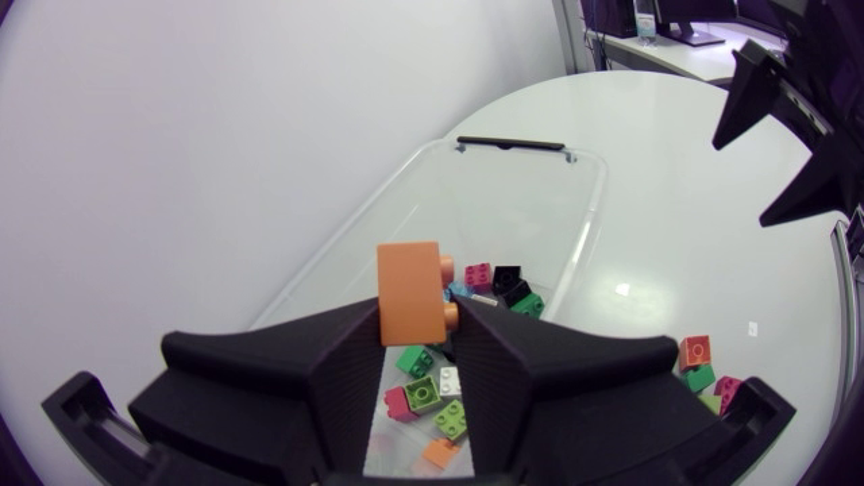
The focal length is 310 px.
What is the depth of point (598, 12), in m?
0.872
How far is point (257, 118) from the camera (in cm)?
40.4
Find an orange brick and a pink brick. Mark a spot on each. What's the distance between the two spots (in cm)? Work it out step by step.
Orange brick: at (409, 261), depth: about 9.0 cm
Pink brick: at (400, 412), depth: about 25.5 cm
Difference across the image: about 17.5 cm
Depth difference = 25.5 - 9.0 = 16.5 cm
Total distance = sqrt(difference across the image^2 + depth difference^2) = sqrt(17.5^2 + 16.5^2) = 24.1 cm
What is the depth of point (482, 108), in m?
0.749
